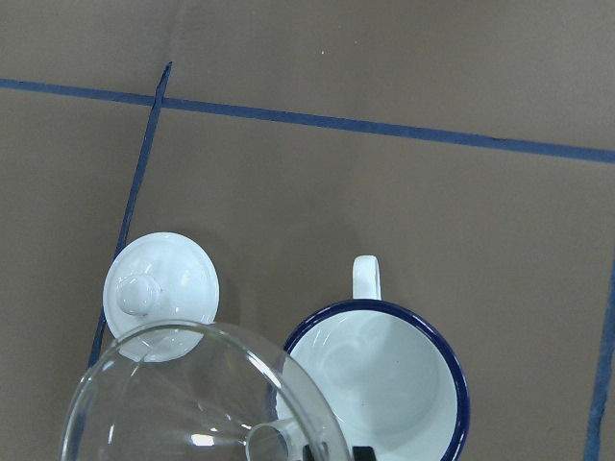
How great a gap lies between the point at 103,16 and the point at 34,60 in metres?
0.090

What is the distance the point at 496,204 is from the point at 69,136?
0.399 meters

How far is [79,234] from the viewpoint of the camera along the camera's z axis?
42.3 centimetres

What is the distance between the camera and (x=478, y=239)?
13.33 inches

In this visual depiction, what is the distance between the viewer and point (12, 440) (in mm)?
413

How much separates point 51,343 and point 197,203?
0.632 feet

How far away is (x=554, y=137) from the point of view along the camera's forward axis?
1.099ft

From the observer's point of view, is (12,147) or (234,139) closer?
(234,139)

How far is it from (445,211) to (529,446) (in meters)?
0.177

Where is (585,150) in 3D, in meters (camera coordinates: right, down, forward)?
(0.206, -0.061, 0.329)

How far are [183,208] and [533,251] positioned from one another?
29.0 centimetres

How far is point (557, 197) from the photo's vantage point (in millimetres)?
329

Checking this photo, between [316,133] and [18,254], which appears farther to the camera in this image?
[18,254]

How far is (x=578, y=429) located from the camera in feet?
1.009

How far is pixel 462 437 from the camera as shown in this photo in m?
0.235

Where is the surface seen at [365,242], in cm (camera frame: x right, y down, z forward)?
(4.7, 0.8, 35.8)

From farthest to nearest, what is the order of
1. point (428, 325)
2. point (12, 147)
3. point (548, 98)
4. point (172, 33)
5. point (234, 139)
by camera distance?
point (12, 147) → point (172, 33) → point (234, 139) → point (548, 98) → point (428, 325)

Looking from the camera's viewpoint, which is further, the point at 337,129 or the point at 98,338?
the point at 98,338

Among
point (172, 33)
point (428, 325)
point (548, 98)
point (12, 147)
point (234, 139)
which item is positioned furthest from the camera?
point (12, 147)

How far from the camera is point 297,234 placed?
0.373 m

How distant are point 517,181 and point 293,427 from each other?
250 millimetres

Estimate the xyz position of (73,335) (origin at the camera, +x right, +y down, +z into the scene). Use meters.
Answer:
(-0.216, 0.095, 0.411)

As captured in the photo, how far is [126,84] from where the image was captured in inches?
17.04
